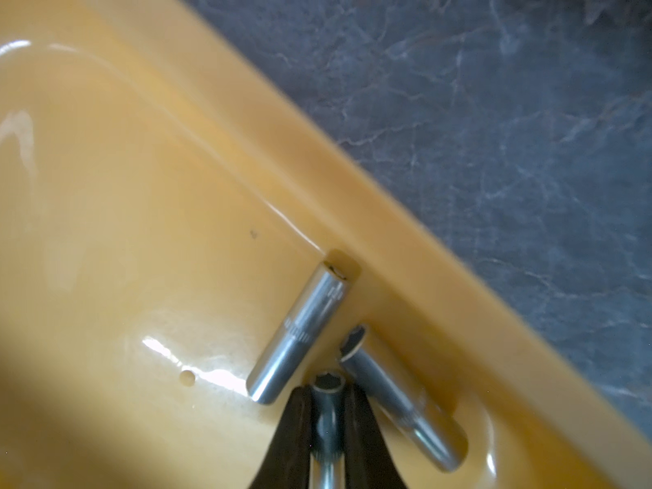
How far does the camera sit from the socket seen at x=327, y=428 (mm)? approximately 83mm
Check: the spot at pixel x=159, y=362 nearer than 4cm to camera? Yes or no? no
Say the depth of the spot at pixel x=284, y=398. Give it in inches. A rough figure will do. approximately 4in
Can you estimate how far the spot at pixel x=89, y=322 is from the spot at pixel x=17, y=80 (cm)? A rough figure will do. approximately 7cm
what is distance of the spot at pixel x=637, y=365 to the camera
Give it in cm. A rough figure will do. approximately 9cm
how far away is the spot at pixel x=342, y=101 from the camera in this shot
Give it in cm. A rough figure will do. approximately 9cm
